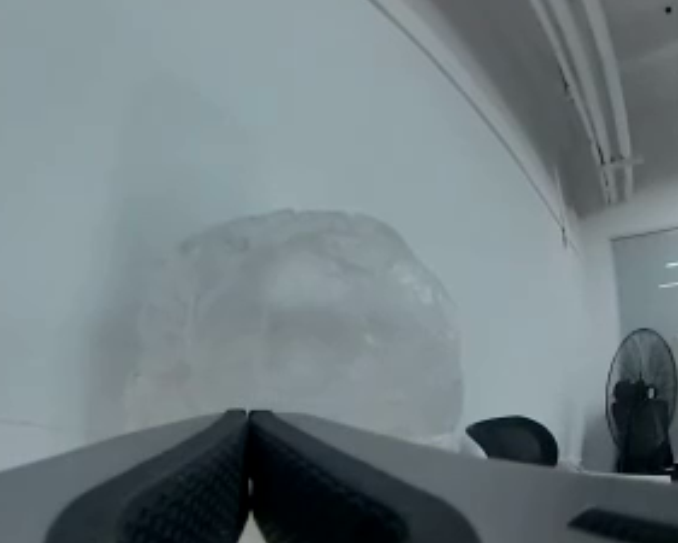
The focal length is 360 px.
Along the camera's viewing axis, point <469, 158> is 1.144 m out.
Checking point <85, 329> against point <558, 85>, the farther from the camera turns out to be point <558, 85>.
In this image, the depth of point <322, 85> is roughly 0.611 m.
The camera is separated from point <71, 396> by 0.273 m.
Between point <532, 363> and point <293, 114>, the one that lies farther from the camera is point <532, 363>.
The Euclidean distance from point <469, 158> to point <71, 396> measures 1.197 m.
